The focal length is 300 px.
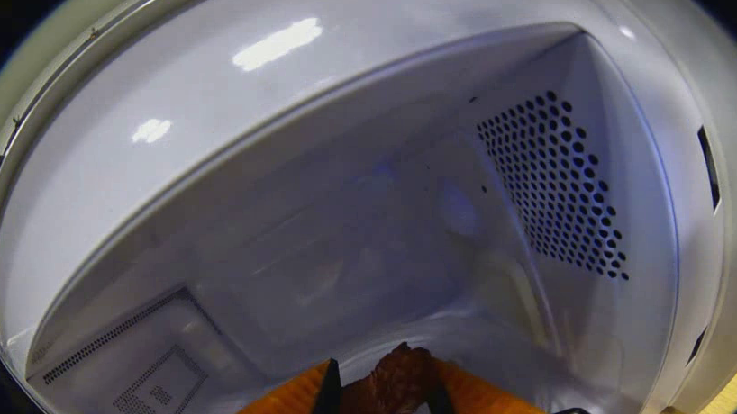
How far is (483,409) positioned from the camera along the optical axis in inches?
2.53

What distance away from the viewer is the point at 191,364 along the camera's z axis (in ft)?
0.705

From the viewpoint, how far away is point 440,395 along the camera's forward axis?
0.277ft

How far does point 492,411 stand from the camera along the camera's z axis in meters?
0.062

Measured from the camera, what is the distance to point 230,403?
0.212 metres

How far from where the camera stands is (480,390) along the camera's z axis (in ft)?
0.260

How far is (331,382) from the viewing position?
0.327 ft

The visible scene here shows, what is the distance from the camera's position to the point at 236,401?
0.218 m
